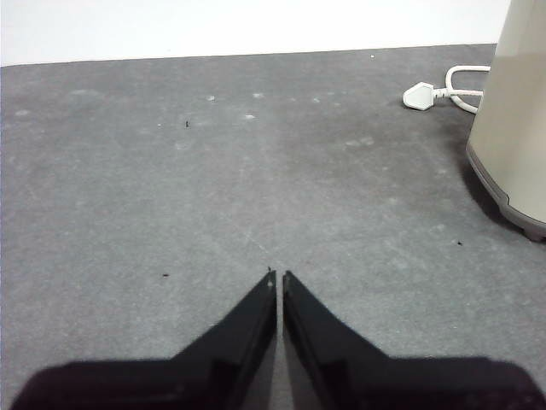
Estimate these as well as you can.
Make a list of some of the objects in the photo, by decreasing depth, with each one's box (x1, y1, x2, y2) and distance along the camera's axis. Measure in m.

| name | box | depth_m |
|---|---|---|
| white power plug | [403, 82, 434, 110] | 0.498 |
| beige appliance | [467, 0, 546, 240] | 0.299 |

